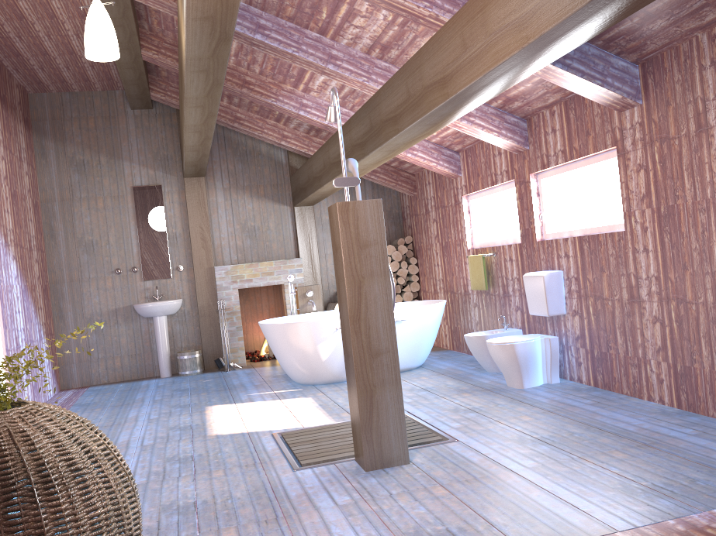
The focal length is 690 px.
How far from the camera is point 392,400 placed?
3783 millimetres

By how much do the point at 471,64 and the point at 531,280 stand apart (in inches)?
104

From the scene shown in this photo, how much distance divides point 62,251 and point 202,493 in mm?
5721

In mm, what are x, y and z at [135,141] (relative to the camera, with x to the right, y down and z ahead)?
(-2805, -1598, 8719)

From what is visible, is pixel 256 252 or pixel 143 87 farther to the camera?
pixel 256 252

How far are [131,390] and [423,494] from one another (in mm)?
5260

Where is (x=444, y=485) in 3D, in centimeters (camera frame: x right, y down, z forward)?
(42, 107, 338)

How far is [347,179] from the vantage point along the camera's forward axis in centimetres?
403

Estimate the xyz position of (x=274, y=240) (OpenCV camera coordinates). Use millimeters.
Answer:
(-1097, -364, 9122)

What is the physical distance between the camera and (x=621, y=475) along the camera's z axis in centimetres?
324

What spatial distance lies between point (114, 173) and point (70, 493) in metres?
7.03

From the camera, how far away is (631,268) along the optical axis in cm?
465

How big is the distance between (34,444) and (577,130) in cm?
424

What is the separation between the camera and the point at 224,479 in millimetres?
3904

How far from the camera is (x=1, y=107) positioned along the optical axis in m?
7.09

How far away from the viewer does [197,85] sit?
4713 mm

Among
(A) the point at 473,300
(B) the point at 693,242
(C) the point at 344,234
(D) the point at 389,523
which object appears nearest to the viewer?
(D) the point at 389,523

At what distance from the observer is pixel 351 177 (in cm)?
404

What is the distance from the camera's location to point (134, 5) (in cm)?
610

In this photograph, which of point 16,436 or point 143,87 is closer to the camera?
point 16,436

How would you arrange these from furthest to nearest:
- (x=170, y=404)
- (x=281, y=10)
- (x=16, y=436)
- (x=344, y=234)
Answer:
(x=170, y=404), (x=281, y=10), (x=344, y=234), (x=16, y=436)

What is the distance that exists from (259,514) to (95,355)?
19.6 feet
